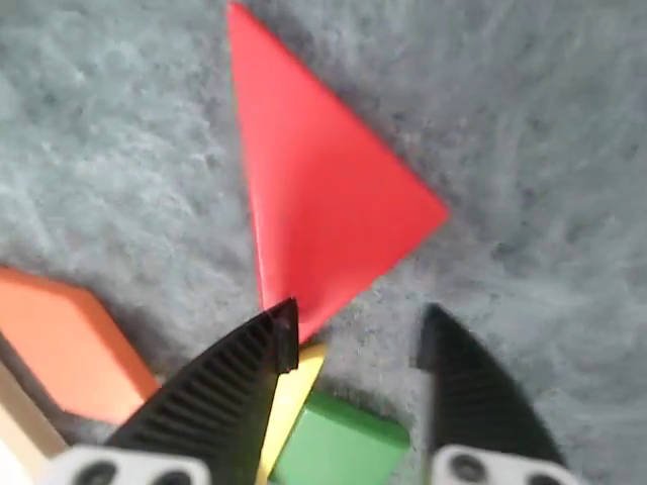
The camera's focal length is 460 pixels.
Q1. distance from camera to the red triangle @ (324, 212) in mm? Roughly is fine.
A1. 120

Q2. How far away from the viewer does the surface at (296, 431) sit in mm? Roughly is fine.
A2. 144

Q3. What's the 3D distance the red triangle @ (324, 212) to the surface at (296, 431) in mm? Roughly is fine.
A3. 72

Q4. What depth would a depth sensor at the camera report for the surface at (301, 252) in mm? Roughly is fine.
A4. 125

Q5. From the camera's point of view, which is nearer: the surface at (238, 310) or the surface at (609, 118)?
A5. surface at (609, 118)

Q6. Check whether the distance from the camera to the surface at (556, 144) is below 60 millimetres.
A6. No.

